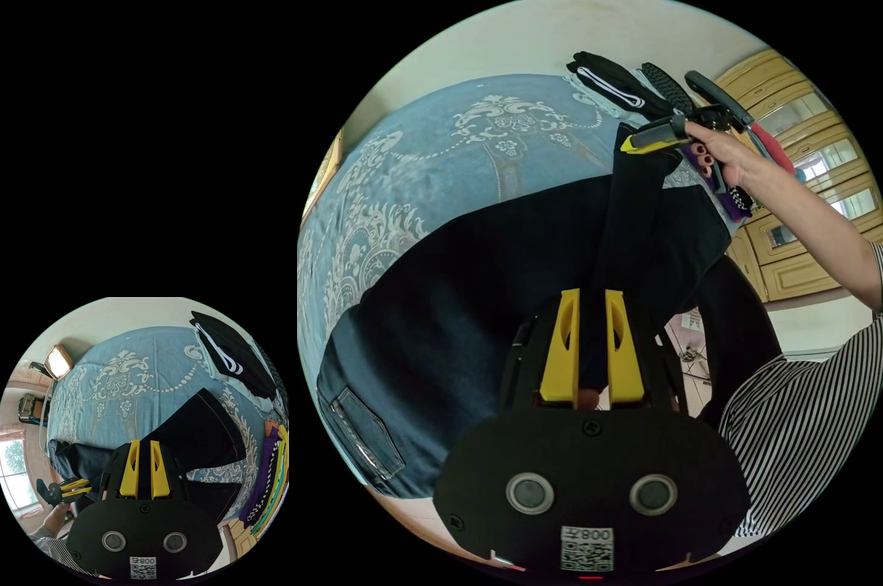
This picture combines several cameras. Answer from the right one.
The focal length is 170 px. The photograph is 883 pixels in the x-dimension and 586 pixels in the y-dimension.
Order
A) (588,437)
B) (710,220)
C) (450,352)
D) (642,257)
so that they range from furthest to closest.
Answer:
1. (710,220)
2. (642,257)
3. (450,352)
4. (588,437)

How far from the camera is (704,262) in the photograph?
0.41 metres

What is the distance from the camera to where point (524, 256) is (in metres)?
0.22

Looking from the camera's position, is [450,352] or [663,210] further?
[663,210]

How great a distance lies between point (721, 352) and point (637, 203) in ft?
1.59

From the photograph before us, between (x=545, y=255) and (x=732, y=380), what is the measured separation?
55.8cm

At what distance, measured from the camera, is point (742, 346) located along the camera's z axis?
364 millimetres

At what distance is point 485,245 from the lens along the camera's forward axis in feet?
0.66

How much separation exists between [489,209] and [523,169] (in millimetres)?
133

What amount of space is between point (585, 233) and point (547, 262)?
79mm

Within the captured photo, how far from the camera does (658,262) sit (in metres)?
0.32

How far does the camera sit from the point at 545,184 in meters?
0.28

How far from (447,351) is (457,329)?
0.098ft

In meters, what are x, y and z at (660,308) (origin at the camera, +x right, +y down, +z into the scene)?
(0.129, 0.019, 0.308)

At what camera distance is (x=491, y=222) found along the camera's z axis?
210 mm

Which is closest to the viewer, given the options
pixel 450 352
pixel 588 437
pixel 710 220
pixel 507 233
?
pixel 588 437

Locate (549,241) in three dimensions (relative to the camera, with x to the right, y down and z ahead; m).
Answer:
(-0.062, -0.082, 0.238)

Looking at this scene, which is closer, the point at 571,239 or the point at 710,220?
the point at 571,239

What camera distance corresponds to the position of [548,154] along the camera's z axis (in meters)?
0.29

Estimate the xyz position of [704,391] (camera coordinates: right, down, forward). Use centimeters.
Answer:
(109.3, 90.6, 132.0)

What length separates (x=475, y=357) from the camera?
0.485 ft

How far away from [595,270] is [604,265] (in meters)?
0.02
